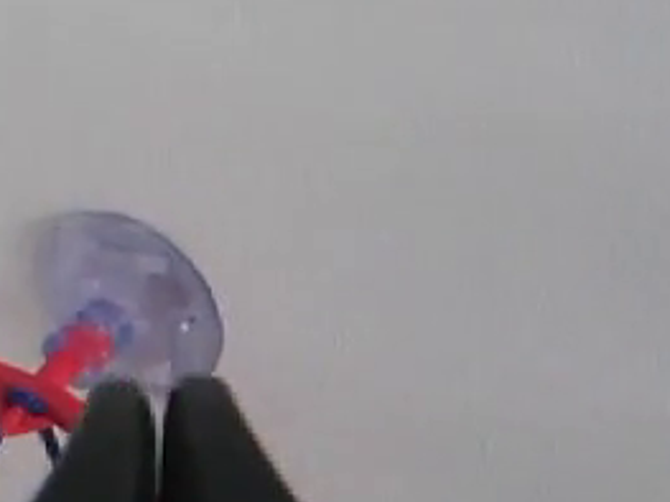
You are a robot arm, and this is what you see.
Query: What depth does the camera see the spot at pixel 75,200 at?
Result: 223 millimetres
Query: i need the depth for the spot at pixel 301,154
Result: 199 millimetres
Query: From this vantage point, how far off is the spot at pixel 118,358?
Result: 231 millimetres
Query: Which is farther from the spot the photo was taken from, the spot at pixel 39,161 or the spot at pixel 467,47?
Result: The spot at pixel 39,161
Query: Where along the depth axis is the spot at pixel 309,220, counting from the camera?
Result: 205 millimetres
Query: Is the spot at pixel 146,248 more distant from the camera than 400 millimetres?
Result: No
